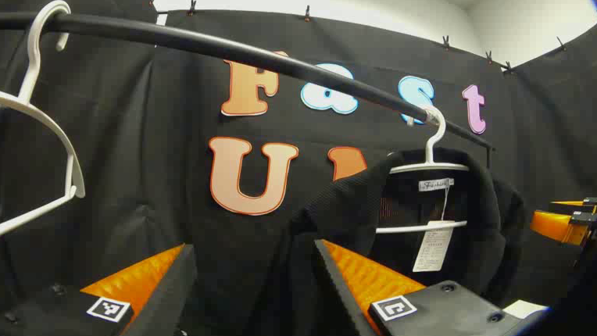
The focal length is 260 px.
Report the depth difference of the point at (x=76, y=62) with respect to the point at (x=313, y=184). Approx. -49.0 cm.
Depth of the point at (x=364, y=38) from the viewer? Approx. 111.5 cm.
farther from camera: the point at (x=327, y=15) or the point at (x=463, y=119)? The point at (x=327, y=15).
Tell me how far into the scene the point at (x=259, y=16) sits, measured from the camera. Approx. 109.7 cm.
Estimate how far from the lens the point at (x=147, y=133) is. Approx. 85.7 cm.
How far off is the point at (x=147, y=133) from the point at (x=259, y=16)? Approx. 90.8 cm.
